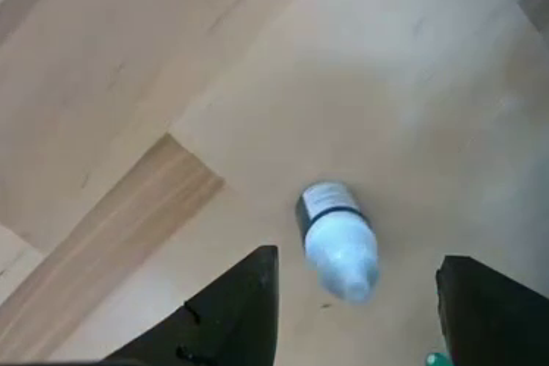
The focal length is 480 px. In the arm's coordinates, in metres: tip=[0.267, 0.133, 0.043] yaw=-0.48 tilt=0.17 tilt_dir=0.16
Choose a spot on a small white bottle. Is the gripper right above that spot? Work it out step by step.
Small white bottle: pixel (336, 237)
Spot straight below the gripper: (356, 254)
Offset right in the image ≈ -0.005 m
Offset up in the image ≈ 0.002 m
Image right, in the arm's axes = (cos(yaw), sin(yaw)) = (cos(-0.48), sin(-0.48)) = (0.887, -0.462)
Image up, in the arm's axes = (-sin(yaw), cos(yaw)) = (0.462, 0.887)
Move = offset right × image right + offset up × image up = -0.005 × (0.887, -0.462) + 0.002 × (0.462, 0.887) = (-0.004, 0.004) m
Target = tip + move = (0.267, 0.133) + (-0.004, 0.004) = (0.263, 0.137) m
Distance to move = √((-0.004)² + 0.004²) = 0.006 m
Lined up (within 0.02 m)? 0.006 < 0.02, so yes
